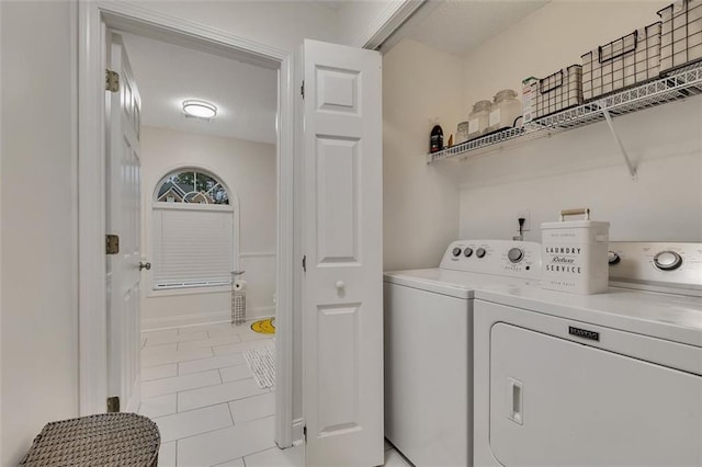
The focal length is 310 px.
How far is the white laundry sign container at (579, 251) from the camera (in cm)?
106.7
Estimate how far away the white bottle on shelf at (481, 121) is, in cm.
183.2
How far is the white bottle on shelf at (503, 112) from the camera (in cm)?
172.4
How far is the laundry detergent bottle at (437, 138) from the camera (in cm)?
205.9
